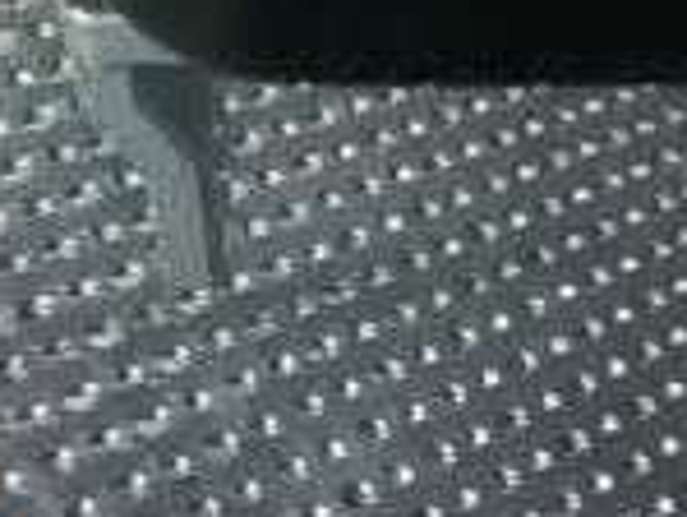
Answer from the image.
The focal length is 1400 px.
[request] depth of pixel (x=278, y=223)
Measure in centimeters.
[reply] 42.2 centimeters
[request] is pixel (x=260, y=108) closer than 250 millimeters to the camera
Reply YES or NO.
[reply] NO
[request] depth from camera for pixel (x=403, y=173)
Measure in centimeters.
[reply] 44.9 centimeters
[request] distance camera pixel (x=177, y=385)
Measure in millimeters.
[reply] 387 millimeters
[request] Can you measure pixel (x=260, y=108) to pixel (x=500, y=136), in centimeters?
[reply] 8.4 centimeters
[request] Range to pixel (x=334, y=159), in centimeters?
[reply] 44.2 centimeters
